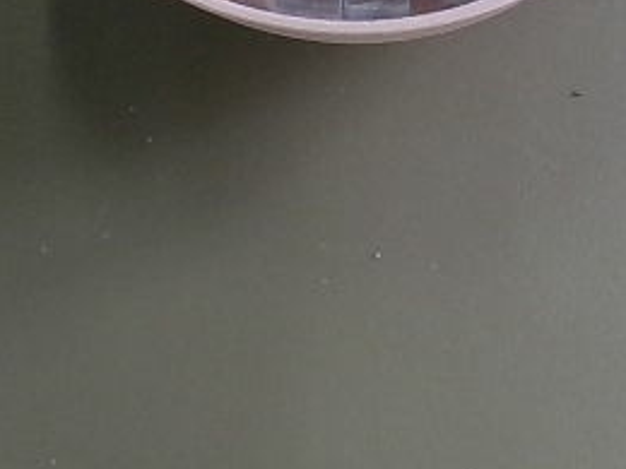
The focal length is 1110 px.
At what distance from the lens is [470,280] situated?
35.9cm

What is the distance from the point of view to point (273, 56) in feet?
1.219

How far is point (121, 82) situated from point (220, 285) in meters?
0.074

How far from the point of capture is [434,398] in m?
0.357

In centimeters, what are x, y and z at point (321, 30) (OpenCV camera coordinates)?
(0.2, -5.1, 27.6)

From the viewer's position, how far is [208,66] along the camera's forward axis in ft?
1.223

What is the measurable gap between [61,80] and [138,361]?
9.6 cm

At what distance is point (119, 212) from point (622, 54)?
0.569 feet

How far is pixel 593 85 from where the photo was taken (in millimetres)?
361

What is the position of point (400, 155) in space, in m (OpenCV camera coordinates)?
(0.029, -0.026, 0.365)

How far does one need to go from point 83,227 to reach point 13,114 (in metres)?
0.044

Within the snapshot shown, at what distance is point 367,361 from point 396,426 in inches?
0.90

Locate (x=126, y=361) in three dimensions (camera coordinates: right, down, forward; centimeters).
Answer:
(-5.9, 4.1, 36.6)

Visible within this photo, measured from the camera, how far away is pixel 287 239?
0.365 meters

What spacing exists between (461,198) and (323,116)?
0.172 feet

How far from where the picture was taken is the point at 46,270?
371mm

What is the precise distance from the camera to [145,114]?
373mm

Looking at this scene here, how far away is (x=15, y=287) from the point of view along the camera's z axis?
0.372 meters
